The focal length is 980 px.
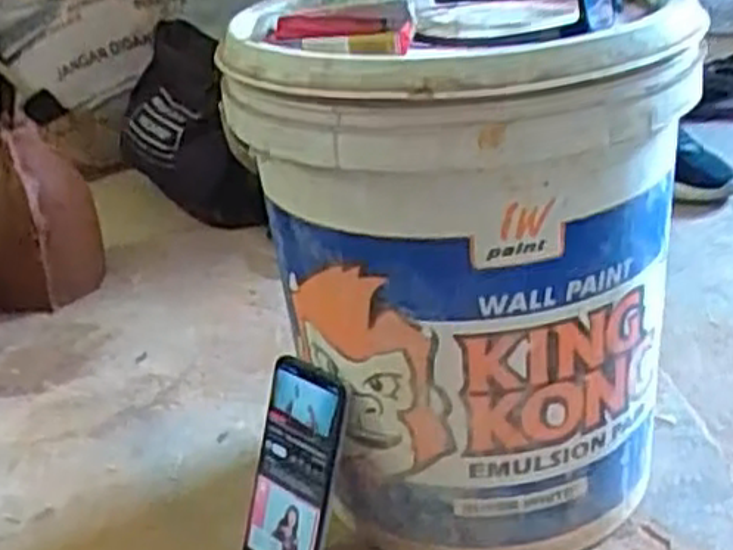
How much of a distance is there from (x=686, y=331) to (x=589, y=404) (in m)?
0.327

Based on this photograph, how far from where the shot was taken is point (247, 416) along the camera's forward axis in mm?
879

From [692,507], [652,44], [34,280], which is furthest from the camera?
[34,280]

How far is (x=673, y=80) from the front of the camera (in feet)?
1.837

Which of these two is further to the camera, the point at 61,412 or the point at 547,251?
the point at 61,412

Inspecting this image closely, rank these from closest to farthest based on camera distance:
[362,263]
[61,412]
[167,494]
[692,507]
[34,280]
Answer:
[362,263], [692,507], [167,494], [61,412], [34,280]

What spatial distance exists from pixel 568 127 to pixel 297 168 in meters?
0.163

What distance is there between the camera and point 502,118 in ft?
1.710

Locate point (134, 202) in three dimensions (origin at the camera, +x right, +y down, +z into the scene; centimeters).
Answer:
(-31.9, -9.9, 135.2)

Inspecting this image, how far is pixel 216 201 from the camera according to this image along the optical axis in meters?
1.254

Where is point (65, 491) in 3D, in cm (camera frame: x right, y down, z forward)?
(-25.0, 18.0, 81.7)

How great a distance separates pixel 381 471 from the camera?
0.678 metres

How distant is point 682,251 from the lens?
1054 millimetres

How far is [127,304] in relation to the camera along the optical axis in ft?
3.585

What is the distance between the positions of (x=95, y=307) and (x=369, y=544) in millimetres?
511

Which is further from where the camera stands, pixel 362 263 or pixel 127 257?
pixel 127 257

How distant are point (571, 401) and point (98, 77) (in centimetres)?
110.5

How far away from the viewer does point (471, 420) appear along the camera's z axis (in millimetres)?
630

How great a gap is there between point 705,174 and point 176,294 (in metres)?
0.652

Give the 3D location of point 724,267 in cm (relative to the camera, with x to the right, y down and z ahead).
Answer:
(38.6, -0.8, 104.1)

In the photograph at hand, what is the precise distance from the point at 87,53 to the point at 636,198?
119.2 cm

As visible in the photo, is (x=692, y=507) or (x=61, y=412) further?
(x=61, y=412)

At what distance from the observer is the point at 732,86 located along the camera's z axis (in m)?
1.447
